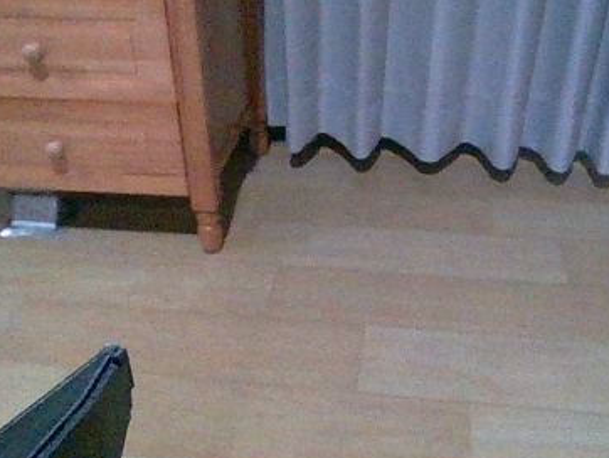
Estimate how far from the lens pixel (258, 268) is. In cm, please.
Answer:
I'd estimate 107.0cm.
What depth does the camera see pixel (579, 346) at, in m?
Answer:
It's roughly 0.886m from the lens.
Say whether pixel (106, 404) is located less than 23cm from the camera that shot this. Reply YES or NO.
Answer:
YES.
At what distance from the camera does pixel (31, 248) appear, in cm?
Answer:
Approximately 112.7cm.
